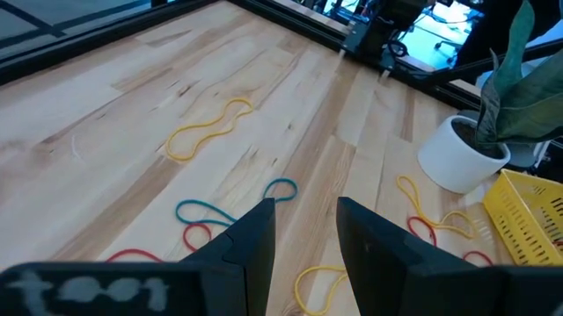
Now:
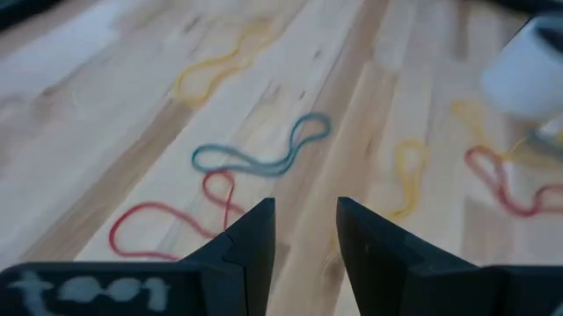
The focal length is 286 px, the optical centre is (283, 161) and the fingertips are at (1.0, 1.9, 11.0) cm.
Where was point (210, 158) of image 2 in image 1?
[191, 211]
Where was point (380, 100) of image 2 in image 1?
[339, 170]
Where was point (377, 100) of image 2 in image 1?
[337, 170]
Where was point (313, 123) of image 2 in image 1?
[283, 185]
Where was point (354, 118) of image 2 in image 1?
[317, 184]
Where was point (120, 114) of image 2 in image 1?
[114, 165]
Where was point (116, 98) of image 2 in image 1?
[112, 150]
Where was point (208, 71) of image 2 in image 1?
[196, 133]
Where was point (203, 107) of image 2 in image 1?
[188, 165]
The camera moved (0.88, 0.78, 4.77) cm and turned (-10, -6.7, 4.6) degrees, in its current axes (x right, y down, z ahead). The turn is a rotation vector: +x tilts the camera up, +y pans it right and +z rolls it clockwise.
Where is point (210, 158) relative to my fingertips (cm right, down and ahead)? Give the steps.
In image 1: (191, 211)
Lens distortion: small
With the camera's turn undone = (191, 211) rotated by (10, 6.7, -4.6) degrees = (230, 165)
Disparity in x = 230 − 210 = 20 px
Pixels from centre = 230 − 283 = -53 px
Depth = (focal length × move right − pixels from centre × move ahead) / disparity = (286 × 0.88 − (-53) × 4.77) / 20 = (251.68 − (-252.81)) / 20 = 504.49 / 20 = 25.2 cm
Right of the camera = (x − centre x) × depth / focal length = (210 − 283) × 25.2 / 286 = -6.4 cm
Down from the camera = (y − centre y) × depth / focal length = (158 − 161) × 25.2 / 286 = -0.3 cm
From the fingertips = (right, down, depth) − fingertips = (-6.4, -0.3, 25.2) − (1.0, 1.9, 11.0) = (-7.4, -2.2, 14.2) cm
Between the fingers? no
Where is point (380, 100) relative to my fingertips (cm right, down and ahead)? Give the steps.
In image 1: (339, 170)
Lens distortion: small, but there's too little parallax to triangulate reliably
Estimated depth ≈ 32.1 cm
Right of the camera = (x − centre x) × depth / focal length = (380 − 283) × 32.1 / 286 = 10.9 cm
Down from the camera = (y − centre y) × depth / focal length = (100 − 161) × 32.1 / 286 = -6.8 cm
From the fingertips = (right, down, depth) − fingertips = (10.9, -6.8, 32.1) − (1.0, 1.9, 11.0) = (9.9, -8.7, 21.1) cm
Between the fingers? no
